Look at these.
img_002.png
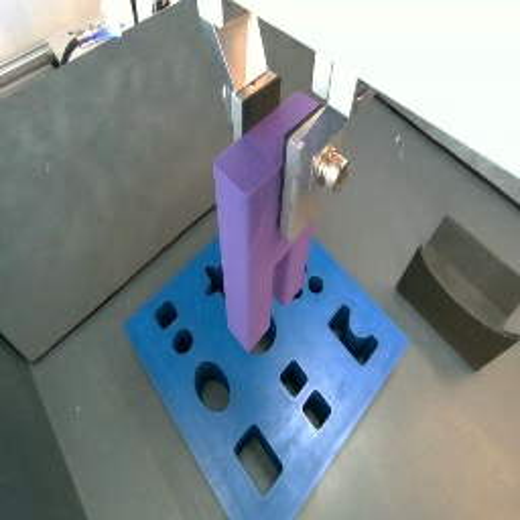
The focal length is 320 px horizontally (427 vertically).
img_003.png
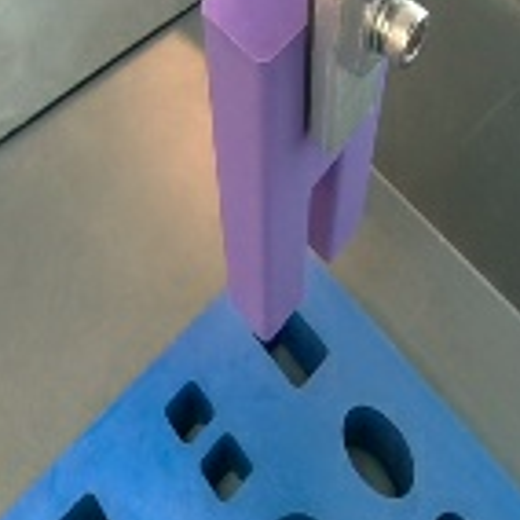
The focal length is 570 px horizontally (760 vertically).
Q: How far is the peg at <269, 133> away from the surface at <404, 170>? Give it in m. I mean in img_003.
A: 0.349
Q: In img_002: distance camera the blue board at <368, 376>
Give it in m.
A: 0.334
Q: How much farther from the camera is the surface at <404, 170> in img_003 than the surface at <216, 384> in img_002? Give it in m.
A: 0.080
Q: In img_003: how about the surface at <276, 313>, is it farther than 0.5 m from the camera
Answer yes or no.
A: no
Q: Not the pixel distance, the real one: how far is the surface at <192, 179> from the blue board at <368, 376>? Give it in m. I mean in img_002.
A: 0.305
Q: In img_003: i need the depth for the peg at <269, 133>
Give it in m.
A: 0.131
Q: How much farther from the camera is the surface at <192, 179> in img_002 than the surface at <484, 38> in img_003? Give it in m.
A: 0.086
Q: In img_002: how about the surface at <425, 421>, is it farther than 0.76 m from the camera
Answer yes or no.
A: no
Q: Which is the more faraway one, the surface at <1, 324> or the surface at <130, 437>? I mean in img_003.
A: surface at <1, 324>
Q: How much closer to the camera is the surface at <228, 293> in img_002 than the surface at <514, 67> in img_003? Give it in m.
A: 0.187
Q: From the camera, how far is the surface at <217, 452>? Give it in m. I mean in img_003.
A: 0.340
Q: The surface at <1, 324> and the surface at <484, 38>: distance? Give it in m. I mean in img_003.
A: 0.373
